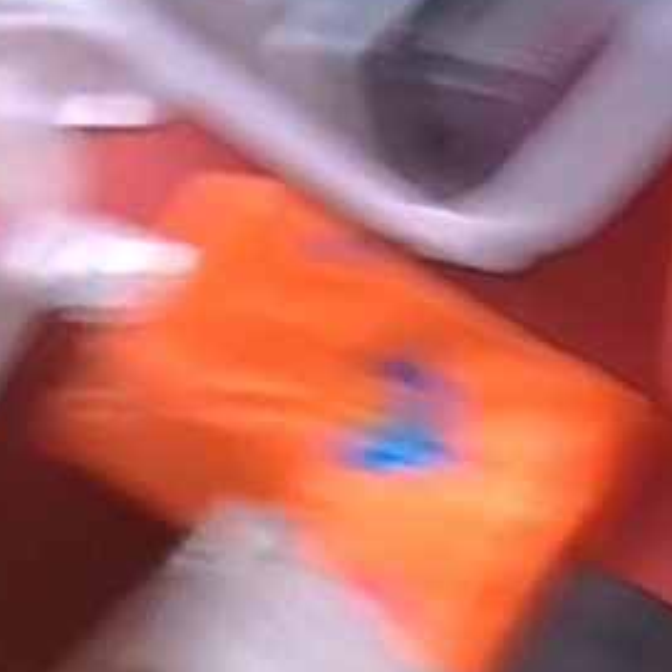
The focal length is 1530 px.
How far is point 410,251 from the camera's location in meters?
0.577

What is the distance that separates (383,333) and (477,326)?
36 mm

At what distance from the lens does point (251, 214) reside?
1.908 feet

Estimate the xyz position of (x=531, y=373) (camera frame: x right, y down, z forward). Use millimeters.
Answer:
(72, 13, 565)

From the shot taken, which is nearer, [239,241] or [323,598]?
[323,598]

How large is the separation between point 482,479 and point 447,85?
14.5cm

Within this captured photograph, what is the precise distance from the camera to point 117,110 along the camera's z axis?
0.637 m

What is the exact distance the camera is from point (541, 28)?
55.8cm

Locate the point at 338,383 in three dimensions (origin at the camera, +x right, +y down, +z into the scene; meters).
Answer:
(0.001, 0.017, 0.579)

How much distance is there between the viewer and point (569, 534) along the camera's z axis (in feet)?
1.805

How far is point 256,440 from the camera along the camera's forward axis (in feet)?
1.901

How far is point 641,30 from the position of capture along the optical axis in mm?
553

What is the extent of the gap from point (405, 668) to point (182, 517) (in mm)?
113

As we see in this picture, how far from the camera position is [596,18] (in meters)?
0.558

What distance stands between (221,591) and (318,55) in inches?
7.72

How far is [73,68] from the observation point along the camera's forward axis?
25.36 inches

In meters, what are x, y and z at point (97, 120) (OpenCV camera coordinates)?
(-0.100, -0.090, 0.634)

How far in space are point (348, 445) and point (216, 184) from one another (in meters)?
0.111

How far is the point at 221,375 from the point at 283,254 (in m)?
0.052
